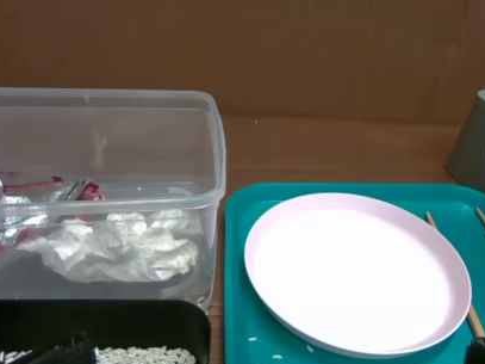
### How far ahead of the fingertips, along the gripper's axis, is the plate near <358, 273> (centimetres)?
20.7 centimetres

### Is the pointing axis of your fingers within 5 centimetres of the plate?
Nope

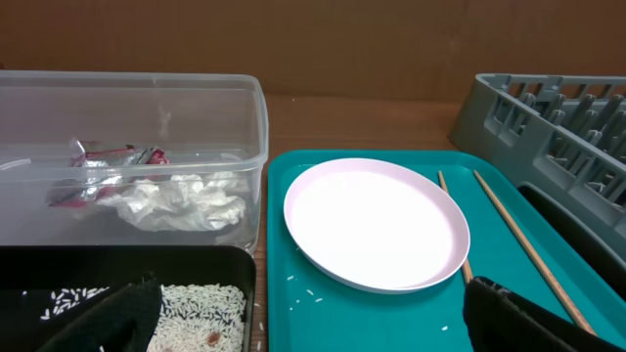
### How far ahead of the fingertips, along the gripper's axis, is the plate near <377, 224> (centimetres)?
20.7 centimetres

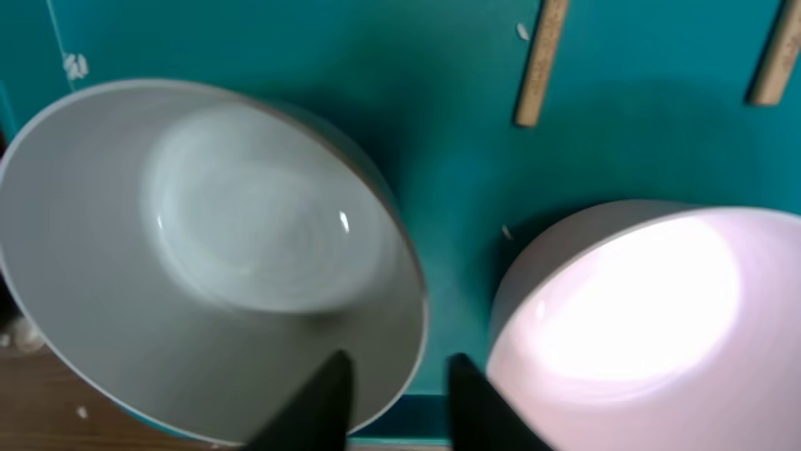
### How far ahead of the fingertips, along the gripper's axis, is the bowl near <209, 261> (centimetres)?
6.6 centimetres

